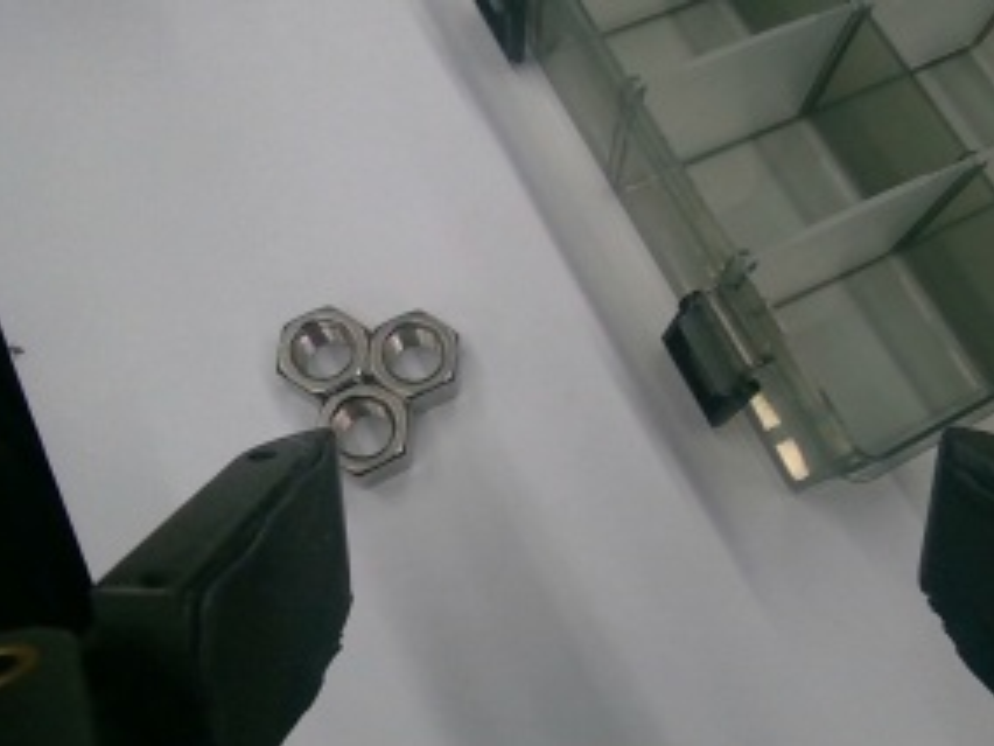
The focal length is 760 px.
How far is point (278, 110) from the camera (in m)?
0.207
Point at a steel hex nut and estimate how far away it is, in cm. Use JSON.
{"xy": [369, 415], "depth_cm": 18.5}
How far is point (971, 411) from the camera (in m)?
0.154
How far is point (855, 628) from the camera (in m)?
0.179
